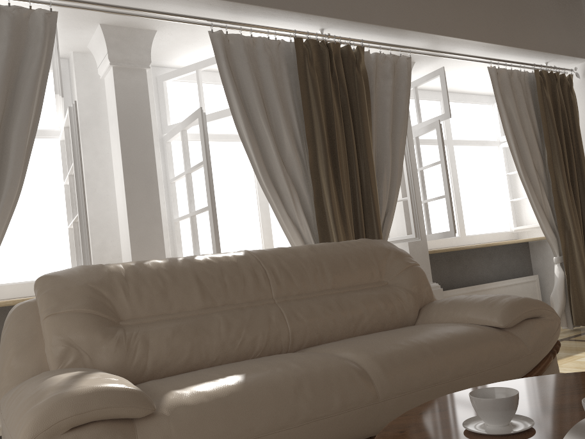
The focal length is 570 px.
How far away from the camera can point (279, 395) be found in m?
1.69

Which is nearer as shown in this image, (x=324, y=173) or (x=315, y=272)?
(x=315, y=272)

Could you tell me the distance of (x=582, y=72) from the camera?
5109 millimetres

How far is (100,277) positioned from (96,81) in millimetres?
1943

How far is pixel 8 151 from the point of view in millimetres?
2692

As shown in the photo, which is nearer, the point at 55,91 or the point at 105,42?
the point at 55,91

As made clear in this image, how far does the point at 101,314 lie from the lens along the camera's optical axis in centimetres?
201

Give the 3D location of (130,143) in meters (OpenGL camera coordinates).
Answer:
(-0.95, 0.44, -3.33)

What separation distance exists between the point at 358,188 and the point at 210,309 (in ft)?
5.45

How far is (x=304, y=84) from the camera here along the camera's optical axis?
11.5 feet

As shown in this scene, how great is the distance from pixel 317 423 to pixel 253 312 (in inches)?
26.4

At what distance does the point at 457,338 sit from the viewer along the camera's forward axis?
2.14 meters

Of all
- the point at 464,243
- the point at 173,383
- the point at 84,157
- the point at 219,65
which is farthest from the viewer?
the point at 464,243

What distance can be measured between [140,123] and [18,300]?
3.94 ft

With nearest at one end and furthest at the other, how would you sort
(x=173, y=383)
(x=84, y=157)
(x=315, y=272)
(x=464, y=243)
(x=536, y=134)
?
(x=173, y=383) → (x=315, y=272) → (x=84, y=157) → (x=536, y=134) → (x=464, y=243)

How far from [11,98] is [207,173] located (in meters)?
1.08

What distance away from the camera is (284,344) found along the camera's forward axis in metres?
2.30

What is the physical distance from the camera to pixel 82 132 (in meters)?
3.56

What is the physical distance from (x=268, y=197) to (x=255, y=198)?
919 millimetres

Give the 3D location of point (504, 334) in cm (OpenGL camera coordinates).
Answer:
(85, -46, -227)

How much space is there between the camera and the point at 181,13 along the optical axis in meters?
3.26

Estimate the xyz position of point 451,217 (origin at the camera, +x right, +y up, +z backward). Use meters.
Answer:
(1.22, 0.01, -4.35)

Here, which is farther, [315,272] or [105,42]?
[105,42]
